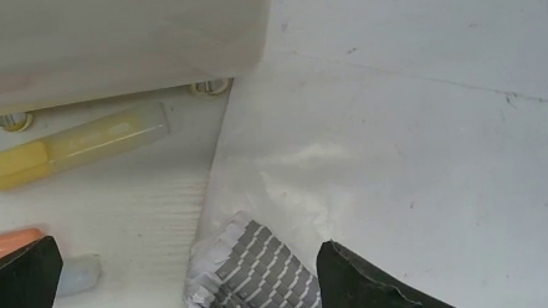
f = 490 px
How far should the end effector advance along its axis to be level with the white sheet at x=406, y=167? In cm, please.
11.3 cm from the fingertips.

Checking alignment with the white sheet at x=406, y=167: does the arm go left or right?
Hmm, right.

